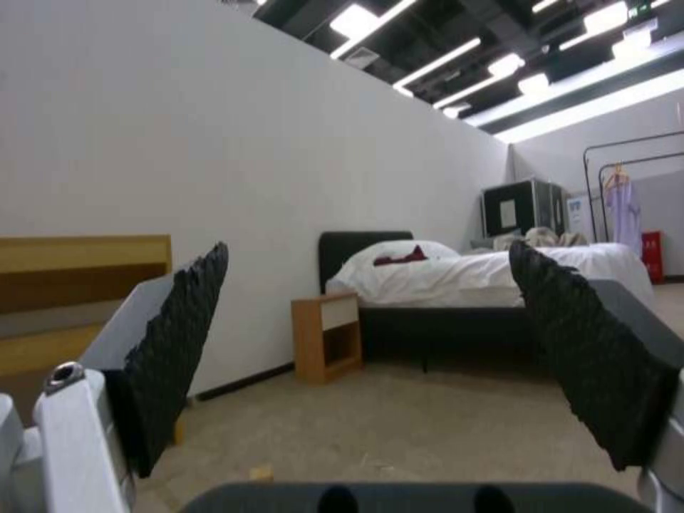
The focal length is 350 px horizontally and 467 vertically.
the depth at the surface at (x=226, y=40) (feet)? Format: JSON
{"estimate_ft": 8.0}
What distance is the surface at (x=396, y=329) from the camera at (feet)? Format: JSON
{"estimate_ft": 8.0}
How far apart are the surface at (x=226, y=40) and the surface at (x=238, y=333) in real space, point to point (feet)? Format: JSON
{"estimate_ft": 5.1}
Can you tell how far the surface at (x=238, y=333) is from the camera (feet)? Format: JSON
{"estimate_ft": 8.0}
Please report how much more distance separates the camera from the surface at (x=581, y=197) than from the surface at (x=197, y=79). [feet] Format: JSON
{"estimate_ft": 7.7}
